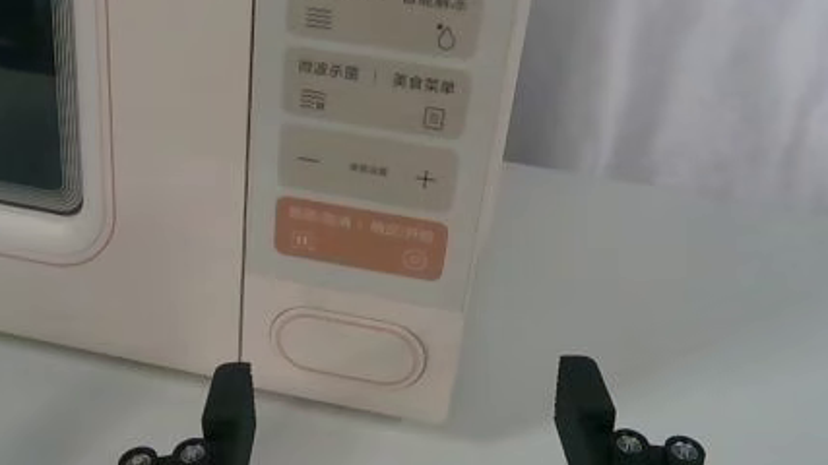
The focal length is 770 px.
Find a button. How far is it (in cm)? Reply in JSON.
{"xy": [348, 345], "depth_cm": 28.0}
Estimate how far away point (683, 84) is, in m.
0.59
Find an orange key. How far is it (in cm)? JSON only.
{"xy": [355, 237], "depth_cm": 26.2}
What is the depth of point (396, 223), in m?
0.26
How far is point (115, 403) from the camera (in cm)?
29.6
